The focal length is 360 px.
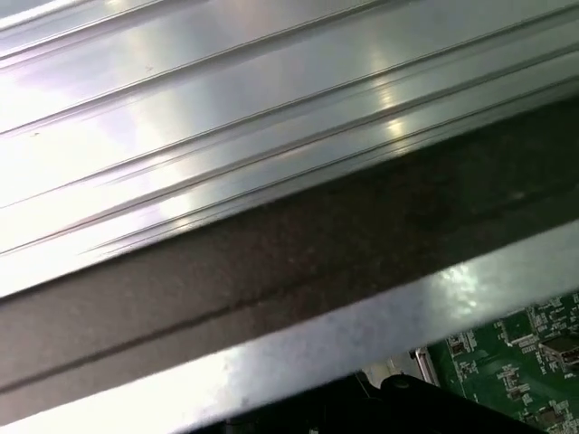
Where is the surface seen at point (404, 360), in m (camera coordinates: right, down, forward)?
(0.059, 0.068, 0.178)

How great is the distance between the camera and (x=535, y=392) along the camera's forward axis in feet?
0.617

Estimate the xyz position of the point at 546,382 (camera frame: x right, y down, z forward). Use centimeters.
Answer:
(13.8, 8.4, 18.8)

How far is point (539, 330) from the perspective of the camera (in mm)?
187

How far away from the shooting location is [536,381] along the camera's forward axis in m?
0.188

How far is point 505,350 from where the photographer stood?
18.7cm

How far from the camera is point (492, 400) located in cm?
18.7

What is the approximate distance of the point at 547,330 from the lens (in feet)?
0.615

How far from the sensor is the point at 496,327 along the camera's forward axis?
187 millimetres

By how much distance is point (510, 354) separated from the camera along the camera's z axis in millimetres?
187

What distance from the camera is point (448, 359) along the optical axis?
0.611 feet

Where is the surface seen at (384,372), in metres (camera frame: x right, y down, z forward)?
(0.048, 0.074, 0.178)
